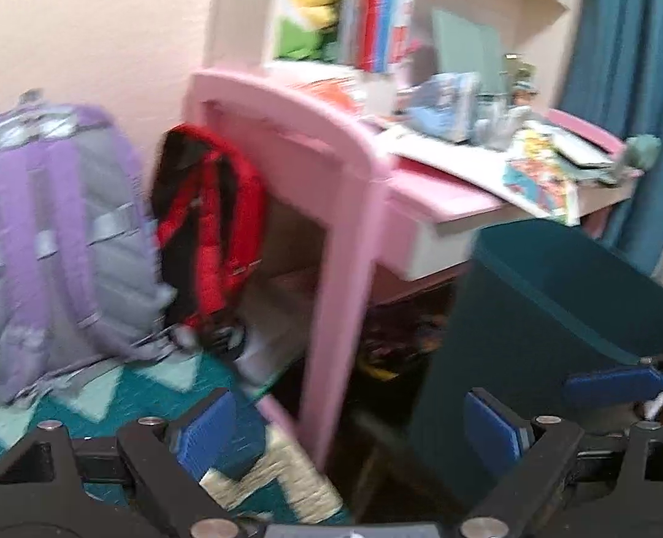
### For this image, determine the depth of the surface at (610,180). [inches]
32 inches

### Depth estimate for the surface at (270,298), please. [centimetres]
105 centimetres

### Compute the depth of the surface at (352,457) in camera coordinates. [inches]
27 inches

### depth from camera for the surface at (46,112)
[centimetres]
58 centimetres

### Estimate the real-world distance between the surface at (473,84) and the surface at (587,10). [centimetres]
102 centimetres

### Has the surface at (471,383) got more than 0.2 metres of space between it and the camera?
Yep

